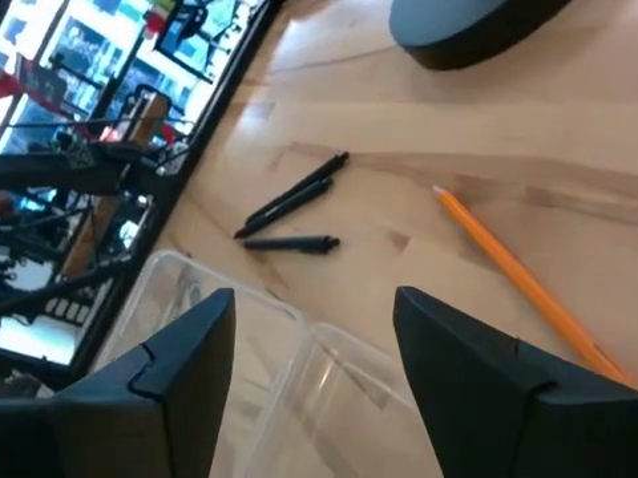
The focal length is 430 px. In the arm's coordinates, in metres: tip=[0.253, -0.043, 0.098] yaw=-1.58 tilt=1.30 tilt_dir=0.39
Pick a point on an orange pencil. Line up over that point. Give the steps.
Orange pencil: pixel (573, 332)
Spot straight below the gripper: (560, 406)
Gap right in the image ≈ 0.017 m
Gap up in the image ≈ 0.022 m
Image right, in the arm's axes = (cos(yaw), sin(yaw)) = (cos(-1.58), sin(-1.58)) = (-0.009, -1.000)
Image up, in the arm's axes = (-sin(yaw), cos(yaw)) = (1.000, -0.009)
Move = gap right × image right + gap up × image up = 0.017 × (-0.009, -1.000) + 0.022 × (1.000, -0.009) = (0.022, -0.017) m
Goal = tip + move = (0.253, -0.043) + (0.022, -0.017) = (0.275, -0.060) m
Distance to move = √(0.022² + (-0.017)²) = 0.028 m
Already lined up (within 0.02 m)? 0.028 ≥ 0.02, so no
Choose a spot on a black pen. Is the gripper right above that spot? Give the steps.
Black pen: pixel (319, 186)
Spot straight below the gripper: (560, 406)
Gap right in the image ≈ -0.103 m
Gap up in the image ≈ 0.207 m
Image right, in the arm's axes = (cos(yaw), sin(yaw)) = (cos(-1.58), sin(-1.58)) = (-0.009, -1.000)
Image up, in the arm's axes = (-sin(yaw), cos(yaw)) = (1.000, -0.009)
Move = gap right × image right + gap up × image up = -0.103 × (-0.009, -1.000) + 0.207 × (1.000, -0.009) = (0.208, 0.101) m
Goal = tip + move = (0.253, -0.043) + (0.208, 0.101) = (0.461, 0.058) m
Distance to move = √(0.208² + 0.101²) = 0.231 m
Lined up (within 0.02 m)? 0.231 ≥ 0.02, so no
